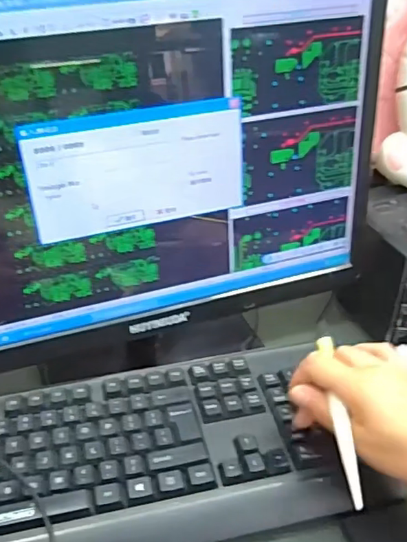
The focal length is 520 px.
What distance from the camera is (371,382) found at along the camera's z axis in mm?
364

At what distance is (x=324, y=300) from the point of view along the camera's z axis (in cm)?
65.4

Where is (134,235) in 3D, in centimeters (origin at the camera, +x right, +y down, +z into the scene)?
(-6.0, -3.0, 44.5)

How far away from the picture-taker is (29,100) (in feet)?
1.219

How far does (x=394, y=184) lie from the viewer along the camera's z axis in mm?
618

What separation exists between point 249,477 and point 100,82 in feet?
1.053

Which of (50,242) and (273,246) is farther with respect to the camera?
(273,246)

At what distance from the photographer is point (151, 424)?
1.409 ft

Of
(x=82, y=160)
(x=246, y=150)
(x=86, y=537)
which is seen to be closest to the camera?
(x=86, y=537)

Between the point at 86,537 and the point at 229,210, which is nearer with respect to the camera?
the point at 86,537

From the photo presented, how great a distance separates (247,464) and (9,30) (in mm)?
360

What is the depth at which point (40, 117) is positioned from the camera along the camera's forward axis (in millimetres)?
380

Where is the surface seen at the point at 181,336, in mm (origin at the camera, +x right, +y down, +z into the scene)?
(-25, 70, 556)

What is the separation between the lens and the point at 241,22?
407 mm

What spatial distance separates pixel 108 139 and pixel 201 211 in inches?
3.99

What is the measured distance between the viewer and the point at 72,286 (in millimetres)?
441

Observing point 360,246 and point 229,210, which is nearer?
point 229,210

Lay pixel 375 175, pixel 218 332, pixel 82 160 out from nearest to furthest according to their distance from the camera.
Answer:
1. pixel 82 160
2. pixel 218 332
3. pixel 375 175

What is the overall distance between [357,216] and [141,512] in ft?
1.106

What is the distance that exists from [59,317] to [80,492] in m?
0.146

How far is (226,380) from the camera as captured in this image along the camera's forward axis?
471 mm

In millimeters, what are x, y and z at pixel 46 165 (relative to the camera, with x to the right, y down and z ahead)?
(-121, -80, 396)

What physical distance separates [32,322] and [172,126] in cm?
20.5
